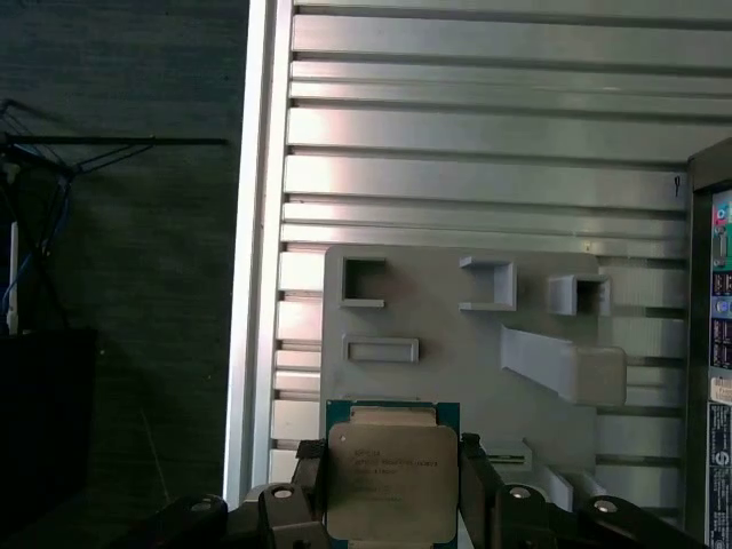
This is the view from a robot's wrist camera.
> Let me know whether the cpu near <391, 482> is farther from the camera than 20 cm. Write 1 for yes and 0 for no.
0
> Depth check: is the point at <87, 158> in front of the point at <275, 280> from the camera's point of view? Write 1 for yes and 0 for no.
0
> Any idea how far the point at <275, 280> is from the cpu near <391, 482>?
24.5 cm
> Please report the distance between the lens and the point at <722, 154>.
32.0 cm
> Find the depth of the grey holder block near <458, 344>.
35.8 cm
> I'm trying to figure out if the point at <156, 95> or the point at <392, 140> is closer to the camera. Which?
The point at <392, 140>
